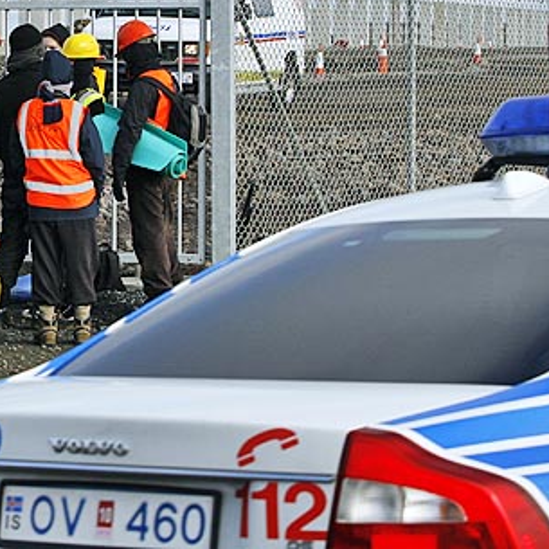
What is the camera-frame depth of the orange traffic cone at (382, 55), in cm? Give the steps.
Opposite edges: (381, 37), (384, 74)
True size parallel to the image plane: about 29.3 cm
Size in the image = sqrt((384 - 381)^2 + (74 - 37)^2) = 37 px
Focal length: about 2160 px
Depth = focal length * true size / size in the image = 2160 * 29.3 / 37 = 1710.5 cm
